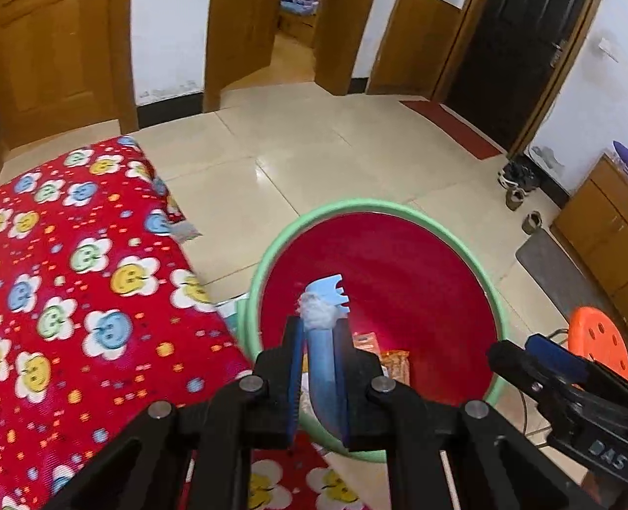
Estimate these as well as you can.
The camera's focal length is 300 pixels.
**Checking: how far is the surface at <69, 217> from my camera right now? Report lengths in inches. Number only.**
8.3

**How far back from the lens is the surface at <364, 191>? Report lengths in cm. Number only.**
121.5

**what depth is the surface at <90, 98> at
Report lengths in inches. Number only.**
41.9

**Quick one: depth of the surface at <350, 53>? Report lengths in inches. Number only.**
62.7

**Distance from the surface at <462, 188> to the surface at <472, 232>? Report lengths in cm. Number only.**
33.2

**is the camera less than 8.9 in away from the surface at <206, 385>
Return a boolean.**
True

